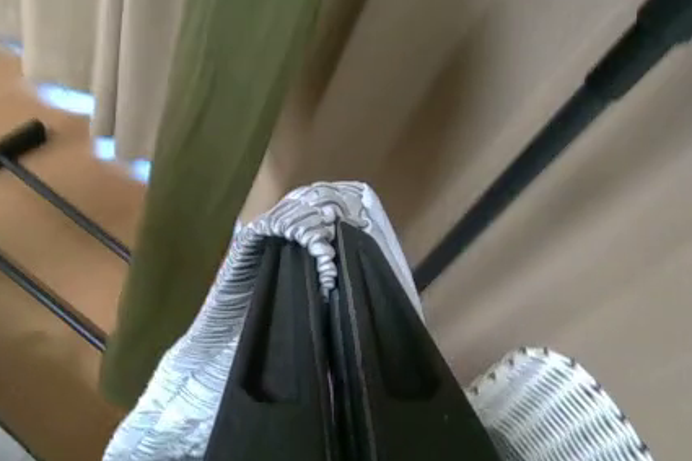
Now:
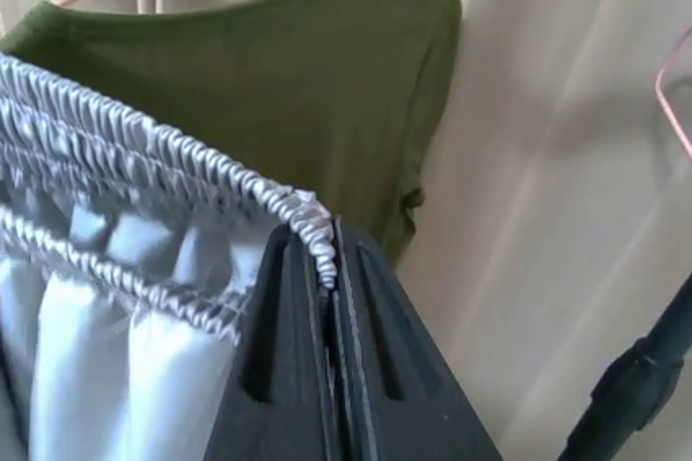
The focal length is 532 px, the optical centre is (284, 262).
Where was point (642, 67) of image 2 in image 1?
out of view
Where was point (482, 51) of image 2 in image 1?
out of view
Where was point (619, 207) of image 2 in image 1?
out of view
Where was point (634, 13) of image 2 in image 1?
out of view
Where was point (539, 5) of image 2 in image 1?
out of view
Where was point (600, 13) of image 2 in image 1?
out of view
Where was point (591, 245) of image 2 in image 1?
out of view
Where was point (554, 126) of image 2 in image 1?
out of view
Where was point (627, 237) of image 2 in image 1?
out of view
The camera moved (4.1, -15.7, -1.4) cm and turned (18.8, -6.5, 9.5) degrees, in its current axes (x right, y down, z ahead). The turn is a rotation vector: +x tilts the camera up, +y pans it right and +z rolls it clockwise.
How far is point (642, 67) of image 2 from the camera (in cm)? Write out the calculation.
In image 1: out of view, so can't triangulate
Depth by eye ~ 38.8 cm
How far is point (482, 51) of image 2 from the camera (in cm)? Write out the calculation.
In image 1: out of view, so can't triangulate
Depth by eye ~ 43.4 cm
